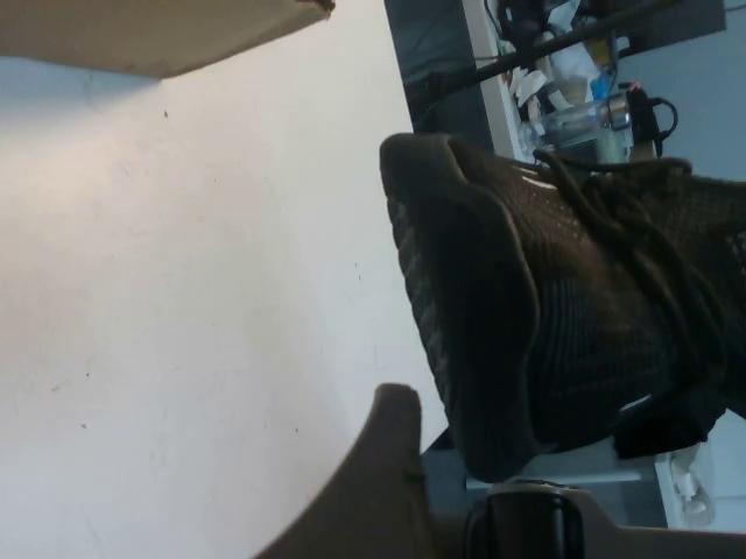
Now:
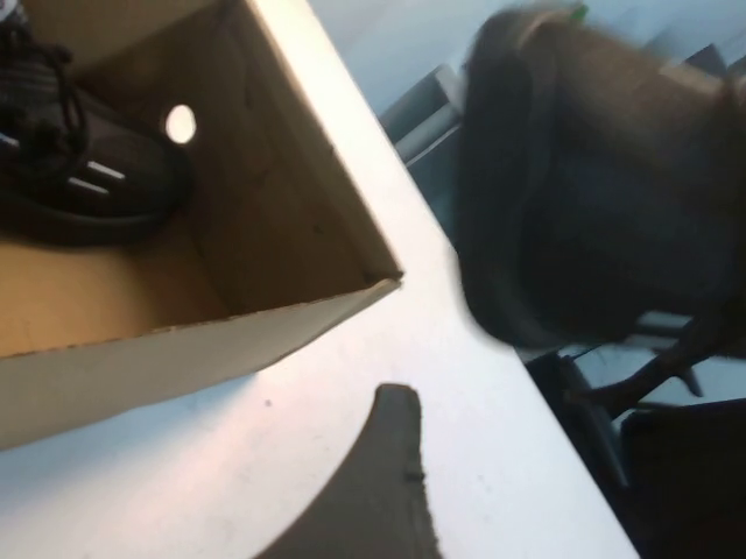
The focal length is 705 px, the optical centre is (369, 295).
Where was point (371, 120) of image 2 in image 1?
out of view
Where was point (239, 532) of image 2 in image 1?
[112, 215]
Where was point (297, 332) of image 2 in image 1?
[210, 30]
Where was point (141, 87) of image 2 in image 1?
out of view
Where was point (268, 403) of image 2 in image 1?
[166, 114]
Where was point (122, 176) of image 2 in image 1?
out of view
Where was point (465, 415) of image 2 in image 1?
[358, 205]
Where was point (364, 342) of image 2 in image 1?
[277, 101]
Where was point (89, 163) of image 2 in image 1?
out of view
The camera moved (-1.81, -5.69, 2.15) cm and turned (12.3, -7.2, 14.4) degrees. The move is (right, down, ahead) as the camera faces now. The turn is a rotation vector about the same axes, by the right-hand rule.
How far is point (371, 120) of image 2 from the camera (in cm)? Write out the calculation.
Match in image 1: out of view, so can't triangulate
Depth by eye ≈ 83.9 cm
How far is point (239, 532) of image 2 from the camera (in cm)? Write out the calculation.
Match in image 1: (112, 215)
Lens distortion: small
Without the rotation = (112, 215) rotated by (-12.3, 7.2, -14.4) degrees = (214, 419)
Disparity in y = 419 - 532 = -113 px
Pixels from centre = 419 - 295 = 124 px
Depth = (focal length × move down - pixels from centre × move ahead) / disparity = (705 × (-5.69) - 124 × 2.15) / (-113) = (-4011.45 - 266.6) / (-113) = -4278.05 / (-113) = 37.9 cm
